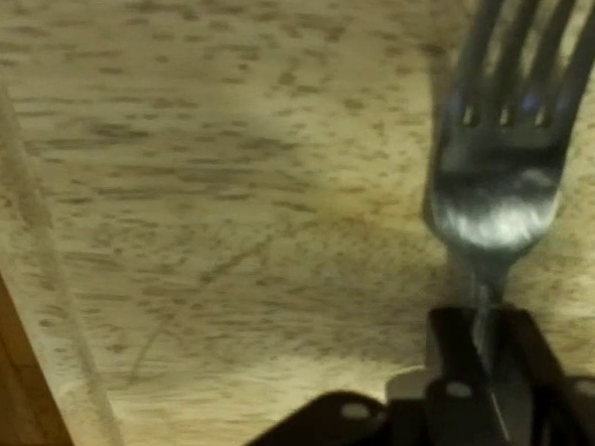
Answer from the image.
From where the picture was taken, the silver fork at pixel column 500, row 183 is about 13.9 cm away.
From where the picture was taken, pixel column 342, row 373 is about 18.1 cm away.
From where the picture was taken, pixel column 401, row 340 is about 17.4 cm away.
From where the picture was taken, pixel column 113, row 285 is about 16.7 cm away.
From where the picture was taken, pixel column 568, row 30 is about 12.8 cm away.
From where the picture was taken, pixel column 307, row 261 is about 16.0 cm away.
